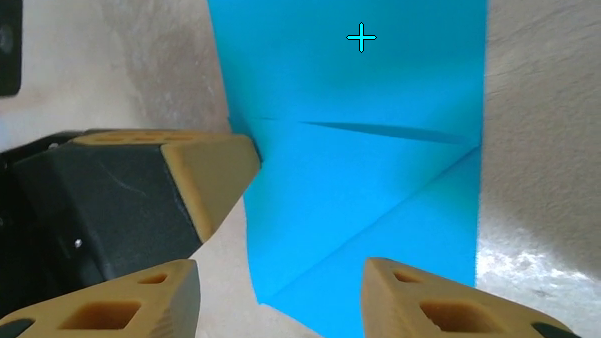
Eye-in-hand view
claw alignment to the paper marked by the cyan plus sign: 0.022 m to the right / 0.048 m up
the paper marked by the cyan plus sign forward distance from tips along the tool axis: 0.040 m
